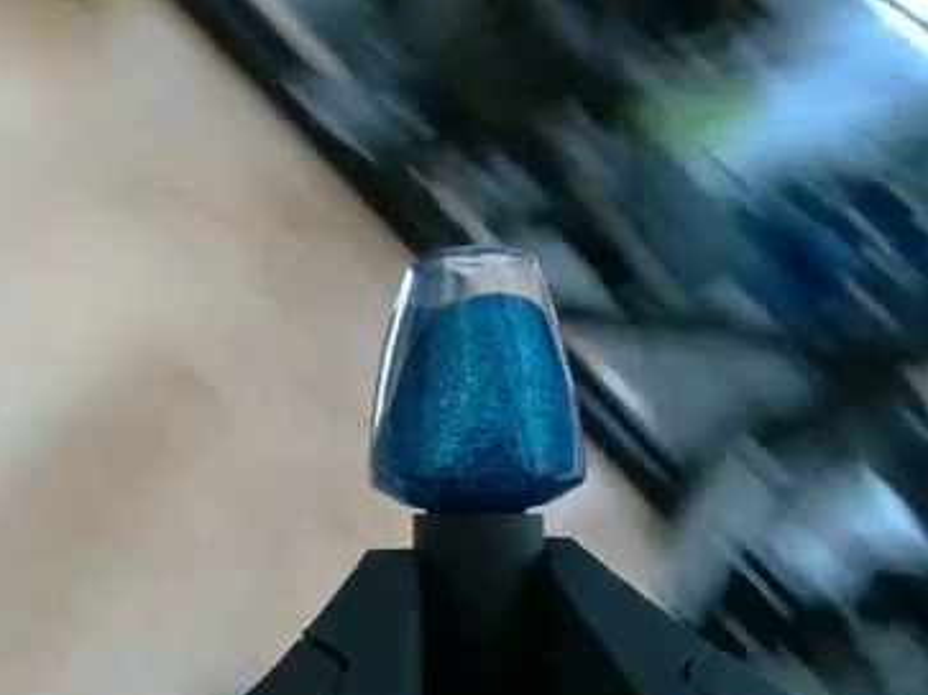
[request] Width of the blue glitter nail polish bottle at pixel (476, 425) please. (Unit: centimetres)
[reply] 2.3 centimetres
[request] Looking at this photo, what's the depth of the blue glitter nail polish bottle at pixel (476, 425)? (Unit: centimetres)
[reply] 9.3 centimetres
